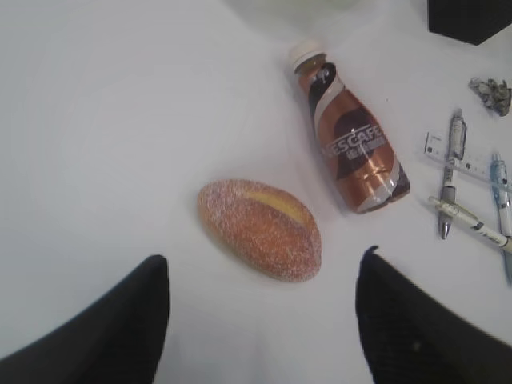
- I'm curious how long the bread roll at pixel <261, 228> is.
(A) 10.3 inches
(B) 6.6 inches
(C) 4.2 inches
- C
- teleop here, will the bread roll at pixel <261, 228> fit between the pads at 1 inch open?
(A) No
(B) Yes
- A
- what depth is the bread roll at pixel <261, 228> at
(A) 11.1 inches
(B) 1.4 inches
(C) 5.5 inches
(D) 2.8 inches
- A
